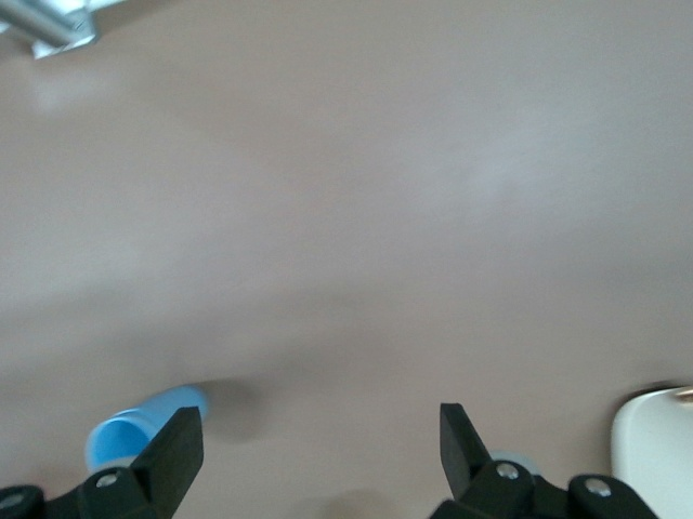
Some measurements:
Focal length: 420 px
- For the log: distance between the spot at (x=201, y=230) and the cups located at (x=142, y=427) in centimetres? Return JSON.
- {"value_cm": 23.5}
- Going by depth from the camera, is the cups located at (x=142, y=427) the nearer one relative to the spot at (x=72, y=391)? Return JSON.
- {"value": true}
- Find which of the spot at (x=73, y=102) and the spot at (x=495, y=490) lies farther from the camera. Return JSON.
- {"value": "spot at (x=73, y=102)"}
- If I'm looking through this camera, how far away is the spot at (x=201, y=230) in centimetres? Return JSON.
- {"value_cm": 52.9}
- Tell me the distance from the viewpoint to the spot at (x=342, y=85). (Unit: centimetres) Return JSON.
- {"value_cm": 49.5}
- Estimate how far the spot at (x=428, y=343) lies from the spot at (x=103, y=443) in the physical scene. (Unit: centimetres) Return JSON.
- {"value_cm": 37.4}
